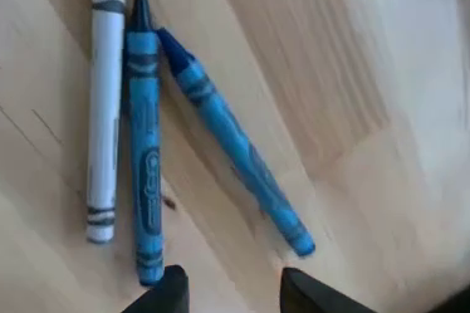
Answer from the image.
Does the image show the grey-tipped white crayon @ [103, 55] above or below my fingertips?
Above.
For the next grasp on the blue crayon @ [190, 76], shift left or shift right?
Left.
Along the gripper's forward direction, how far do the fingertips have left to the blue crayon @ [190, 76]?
30 mm.
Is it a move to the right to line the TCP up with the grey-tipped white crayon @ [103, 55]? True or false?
False.
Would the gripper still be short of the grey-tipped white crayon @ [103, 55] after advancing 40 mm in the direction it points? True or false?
False.
